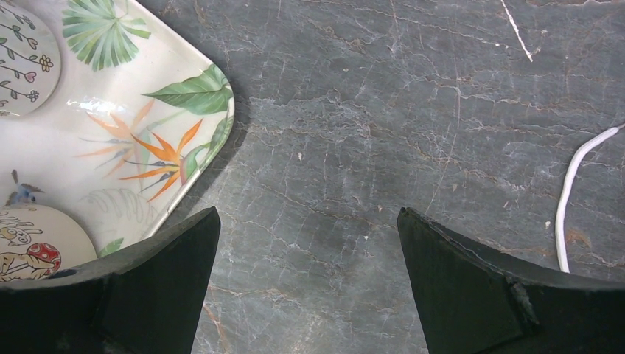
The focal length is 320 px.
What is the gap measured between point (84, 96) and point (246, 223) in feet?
0.540

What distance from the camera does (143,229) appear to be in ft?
0.814

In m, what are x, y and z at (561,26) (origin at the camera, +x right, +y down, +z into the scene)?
(0.186, -0.112, 0.234)

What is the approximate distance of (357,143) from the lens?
9.57 inches

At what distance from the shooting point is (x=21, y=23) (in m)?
0.217

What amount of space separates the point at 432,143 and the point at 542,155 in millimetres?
81

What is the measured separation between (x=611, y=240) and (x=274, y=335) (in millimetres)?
259

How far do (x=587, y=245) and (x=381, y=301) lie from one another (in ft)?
0.511

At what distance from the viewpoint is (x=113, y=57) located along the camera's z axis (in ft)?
0.825

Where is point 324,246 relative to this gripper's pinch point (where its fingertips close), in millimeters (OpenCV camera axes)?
(12, 36, 94)

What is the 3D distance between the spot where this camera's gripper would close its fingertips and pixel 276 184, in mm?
101

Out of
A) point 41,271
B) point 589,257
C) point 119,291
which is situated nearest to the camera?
point 119,291

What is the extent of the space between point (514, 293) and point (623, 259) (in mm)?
249

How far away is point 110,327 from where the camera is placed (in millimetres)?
69

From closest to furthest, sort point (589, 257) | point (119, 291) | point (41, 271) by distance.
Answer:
1. point (119, 291)
2. point (41, 271)
3. point (589, 257)

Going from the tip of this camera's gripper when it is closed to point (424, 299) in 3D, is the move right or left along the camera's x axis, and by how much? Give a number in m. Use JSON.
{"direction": "right", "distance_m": 0.044}

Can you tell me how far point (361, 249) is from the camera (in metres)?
0.242

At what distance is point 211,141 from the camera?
247mm

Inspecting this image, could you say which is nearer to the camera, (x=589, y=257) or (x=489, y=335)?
(x=489, y=335)

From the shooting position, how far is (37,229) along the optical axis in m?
0.218

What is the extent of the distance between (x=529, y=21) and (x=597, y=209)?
0.147 metres

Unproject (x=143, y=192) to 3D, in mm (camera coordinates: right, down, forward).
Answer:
(-132, 11, 249)

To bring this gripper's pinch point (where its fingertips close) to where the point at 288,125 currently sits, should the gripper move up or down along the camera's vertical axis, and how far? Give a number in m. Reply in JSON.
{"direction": "up", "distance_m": 0.057}

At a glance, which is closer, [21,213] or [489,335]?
[489,335]

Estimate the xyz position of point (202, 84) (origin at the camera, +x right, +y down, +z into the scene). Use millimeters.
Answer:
(-85, -73, 248)

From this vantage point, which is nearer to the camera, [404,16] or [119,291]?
[119,291]

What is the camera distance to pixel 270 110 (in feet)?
0.814
